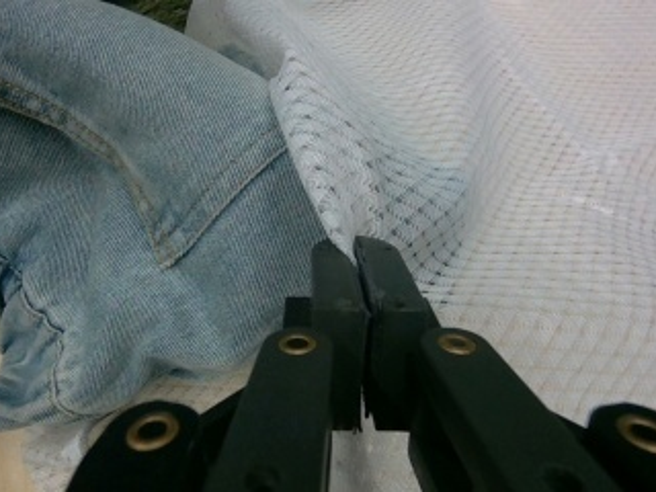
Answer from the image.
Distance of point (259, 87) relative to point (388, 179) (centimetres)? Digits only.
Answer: 5.4
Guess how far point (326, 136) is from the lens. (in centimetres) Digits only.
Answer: 12.2
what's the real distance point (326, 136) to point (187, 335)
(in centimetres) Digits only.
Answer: 7.6
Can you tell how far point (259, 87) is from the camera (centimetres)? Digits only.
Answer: 13.8
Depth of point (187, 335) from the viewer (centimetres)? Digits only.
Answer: 14.2
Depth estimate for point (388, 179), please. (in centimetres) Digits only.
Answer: 15.9
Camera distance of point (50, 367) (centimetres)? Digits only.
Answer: 15.4
